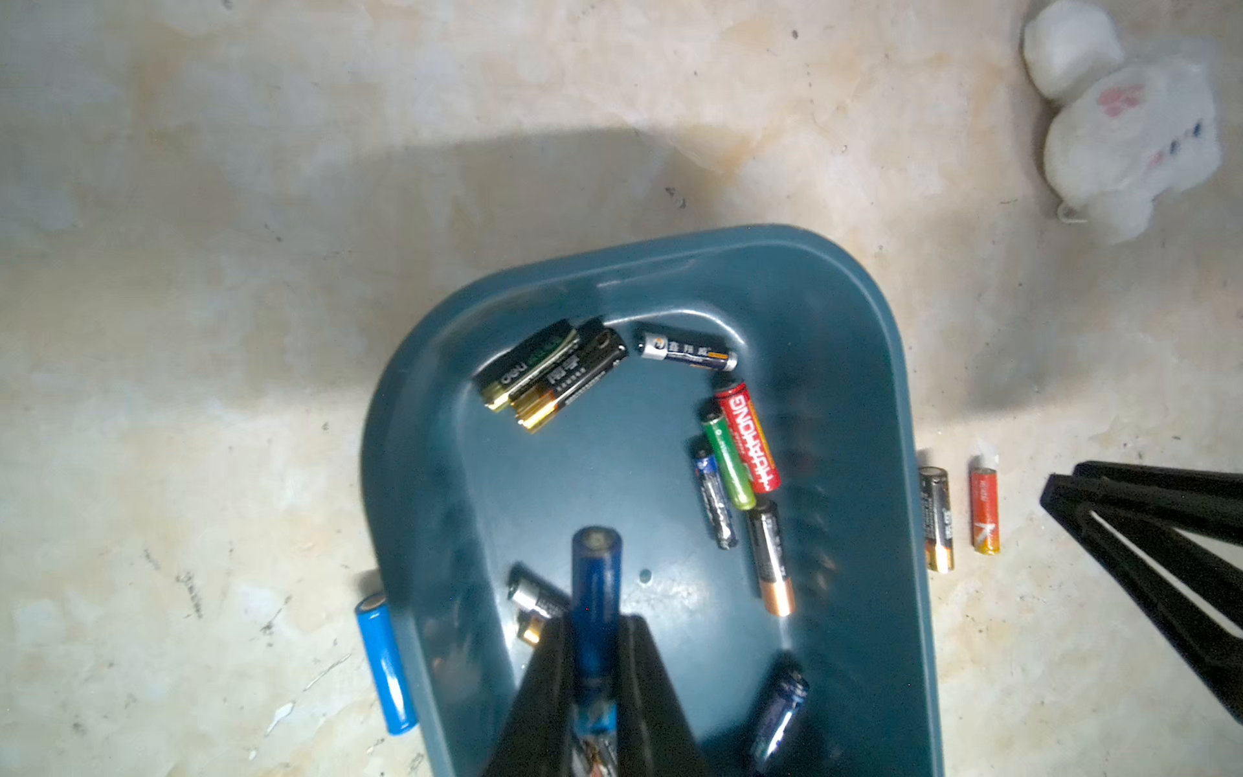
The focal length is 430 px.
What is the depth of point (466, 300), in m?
0.107
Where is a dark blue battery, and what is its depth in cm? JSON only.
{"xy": [597, 584], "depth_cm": 8.3}
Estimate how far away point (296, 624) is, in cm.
16.4
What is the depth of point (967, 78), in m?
0.215
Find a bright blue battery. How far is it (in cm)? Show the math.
Position in the image: (383, 662)
Edges: (367, 596), (403, 733)
Apparent size = sqrt((403 - 367)^2 + (733 - 596)^2) = 142 px
Physical size ≈ 5.1 cm
Distance = focal length * physical size / apparent size = 430 * 5.1 / 142 = 15.4 cm
